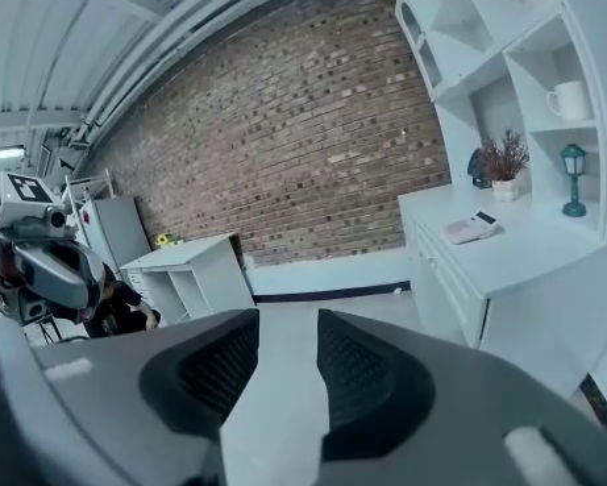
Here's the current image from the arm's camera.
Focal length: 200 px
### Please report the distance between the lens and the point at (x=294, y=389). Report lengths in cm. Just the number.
100.9

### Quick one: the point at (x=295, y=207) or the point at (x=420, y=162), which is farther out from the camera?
point at (x=295, y=207)

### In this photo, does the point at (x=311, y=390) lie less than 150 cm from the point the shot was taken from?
Yes

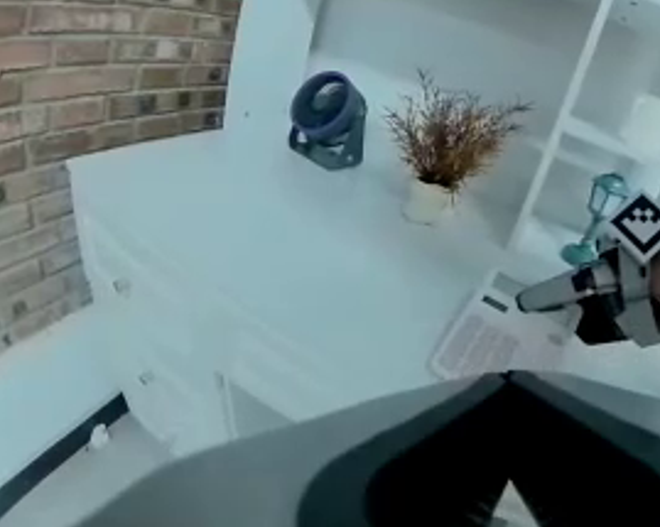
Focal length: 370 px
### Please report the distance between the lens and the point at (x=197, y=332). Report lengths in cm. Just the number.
55.7

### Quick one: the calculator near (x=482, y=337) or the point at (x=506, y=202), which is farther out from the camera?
point at (x=506, y=202)

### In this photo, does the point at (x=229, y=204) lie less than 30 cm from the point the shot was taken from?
No

